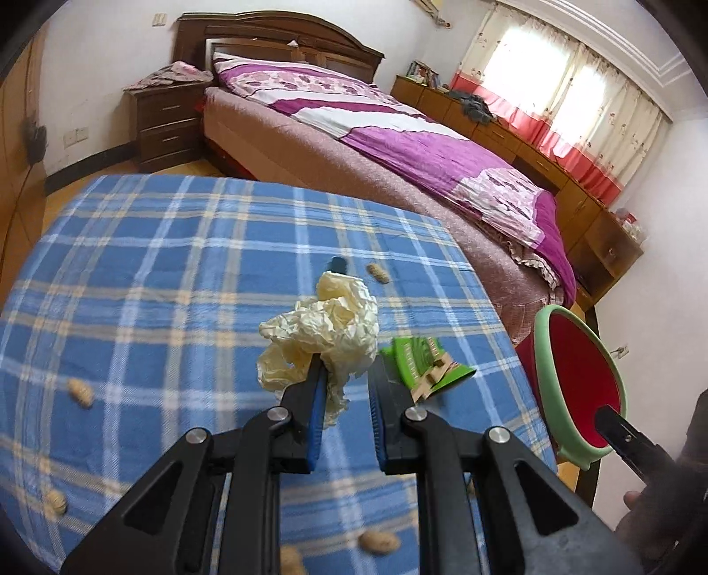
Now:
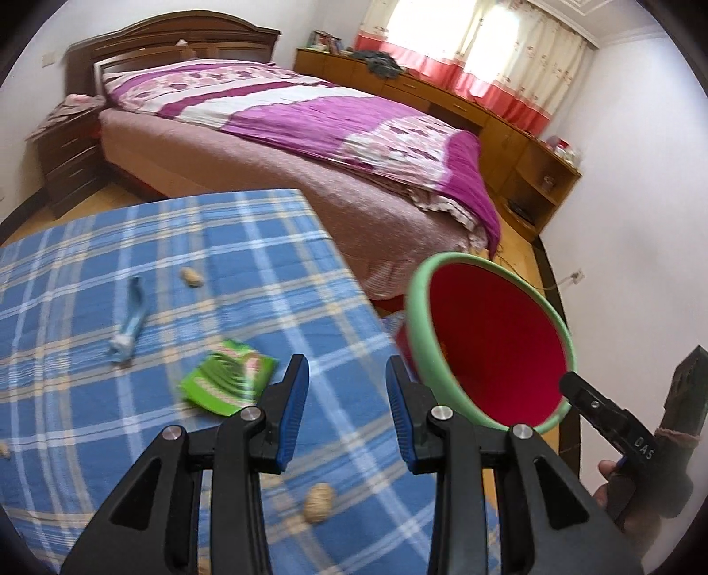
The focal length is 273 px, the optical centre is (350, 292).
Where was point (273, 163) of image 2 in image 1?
[392, 186]
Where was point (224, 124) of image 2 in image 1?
[344, 136]
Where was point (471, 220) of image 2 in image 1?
[555, 280]
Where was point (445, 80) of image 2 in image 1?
[532, 135]
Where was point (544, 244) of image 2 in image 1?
[597, 315]
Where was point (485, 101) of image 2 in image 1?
[566, 163]
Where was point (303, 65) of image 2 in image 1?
[401, 93]
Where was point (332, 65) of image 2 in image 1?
[429, 99]
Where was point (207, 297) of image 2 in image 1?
[395, 295]
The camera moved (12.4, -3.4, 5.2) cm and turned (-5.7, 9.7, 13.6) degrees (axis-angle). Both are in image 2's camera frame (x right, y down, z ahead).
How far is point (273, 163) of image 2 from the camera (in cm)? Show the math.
In image 1: (392, 186)
Lens distortion: too large to triangulate
Estimated depth ≈ 66.1 cm
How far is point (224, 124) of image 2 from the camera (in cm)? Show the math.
In image 1: (344, 136)
Lens distortion: too large to triangulate
Estimated depth ≈ 71.0 cm
